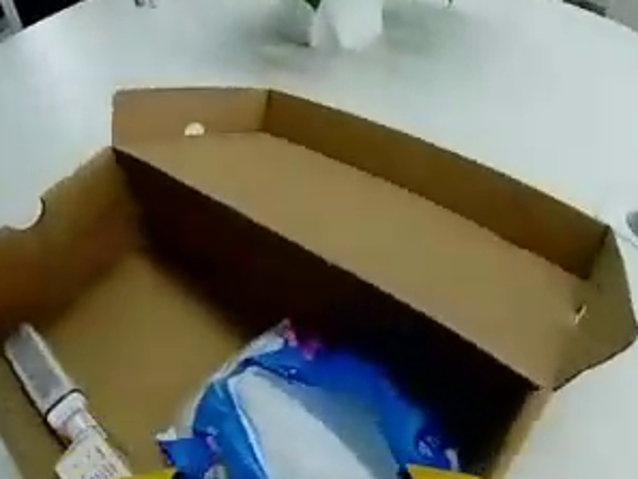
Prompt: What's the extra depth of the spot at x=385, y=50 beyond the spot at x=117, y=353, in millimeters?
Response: The spot at x=385, y=50 sits 288 millimetres further back.

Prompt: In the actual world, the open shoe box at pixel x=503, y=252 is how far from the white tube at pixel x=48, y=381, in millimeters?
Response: Approximately 280 millimetres.

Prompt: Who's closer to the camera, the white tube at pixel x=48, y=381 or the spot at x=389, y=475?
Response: the spot at x=389, y=475

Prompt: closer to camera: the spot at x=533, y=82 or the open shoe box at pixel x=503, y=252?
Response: That's the open shoe box at pixel x=503, y=252.

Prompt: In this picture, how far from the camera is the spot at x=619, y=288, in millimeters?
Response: Its depth is about 165 millimetres.

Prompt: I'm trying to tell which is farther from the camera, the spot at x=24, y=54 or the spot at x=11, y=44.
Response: The spot at x=11, y=44, by depth.

